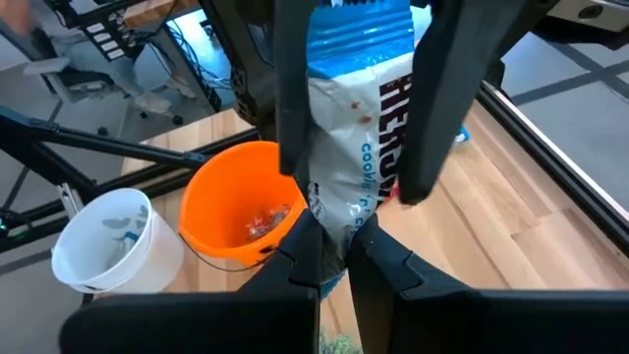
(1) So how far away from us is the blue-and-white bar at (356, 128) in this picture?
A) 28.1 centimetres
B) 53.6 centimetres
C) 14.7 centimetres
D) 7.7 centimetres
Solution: D)
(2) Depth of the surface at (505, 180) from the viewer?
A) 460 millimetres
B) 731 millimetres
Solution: A)
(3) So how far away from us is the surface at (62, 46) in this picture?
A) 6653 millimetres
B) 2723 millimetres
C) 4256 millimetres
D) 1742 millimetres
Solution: D)
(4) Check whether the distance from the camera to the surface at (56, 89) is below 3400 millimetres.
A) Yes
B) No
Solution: A)
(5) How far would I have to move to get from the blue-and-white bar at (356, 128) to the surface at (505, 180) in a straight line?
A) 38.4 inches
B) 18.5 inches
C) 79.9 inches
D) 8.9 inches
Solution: B)
